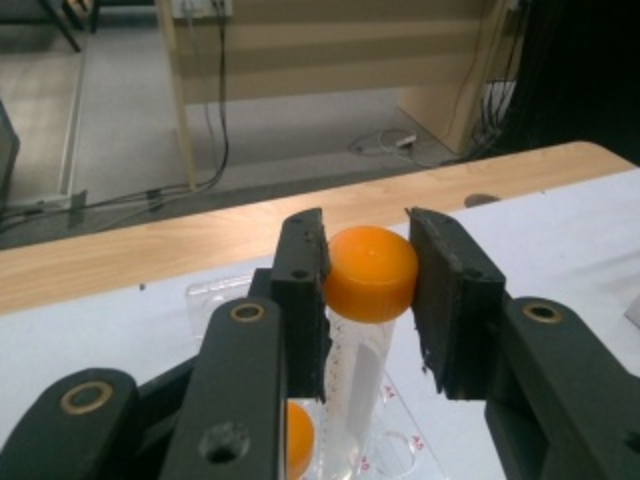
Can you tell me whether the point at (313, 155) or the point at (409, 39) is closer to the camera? point at (409, 39)
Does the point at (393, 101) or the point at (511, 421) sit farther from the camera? point at (393, 101)
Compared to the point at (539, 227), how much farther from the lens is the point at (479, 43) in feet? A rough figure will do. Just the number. 4
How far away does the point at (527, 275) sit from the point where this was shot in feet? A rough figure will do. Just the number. 1
